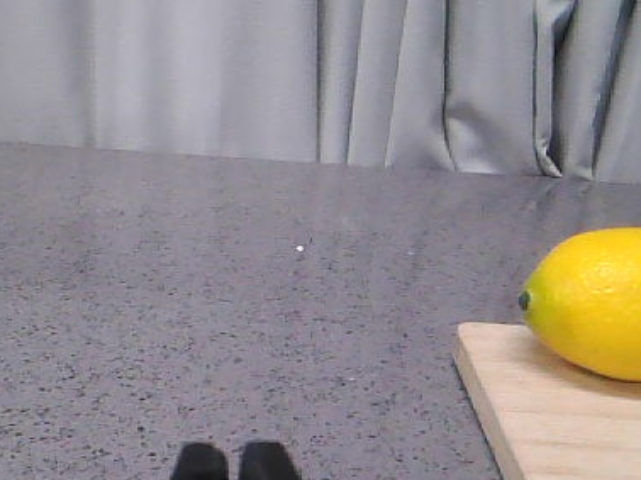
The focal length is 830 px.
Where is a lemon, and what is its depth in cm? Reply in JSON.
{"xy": [631, 302], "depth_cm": 33.6}
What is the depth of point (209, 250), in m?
0.531
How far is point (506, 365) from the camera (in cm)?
37.4
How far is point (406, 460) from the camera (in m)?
0.337
